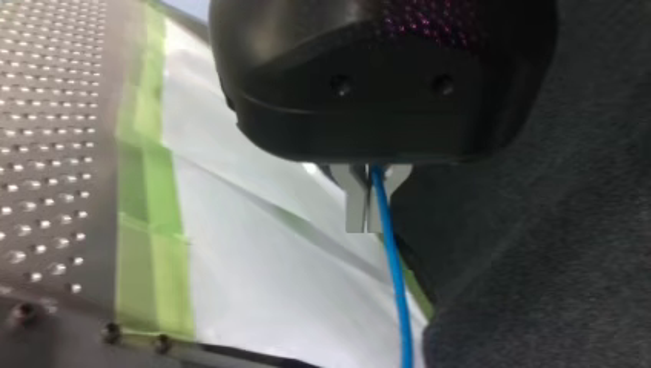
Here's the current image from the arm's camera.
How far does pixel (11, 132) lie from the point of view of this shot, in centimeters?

Approximately 29.8 centimeters

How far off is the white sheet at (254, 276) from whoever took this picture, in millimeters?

Approximately 380 millimeters

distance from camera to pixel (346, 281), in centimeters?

Approximately 51.6 centimeters

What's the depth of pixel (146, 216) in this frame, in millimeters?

Approximately 335 millimeters

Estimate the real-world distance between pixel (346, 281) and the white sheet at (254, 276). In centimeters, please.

Approximately 16.0 centimeters

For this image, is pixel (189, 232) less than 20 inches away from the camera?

Yes

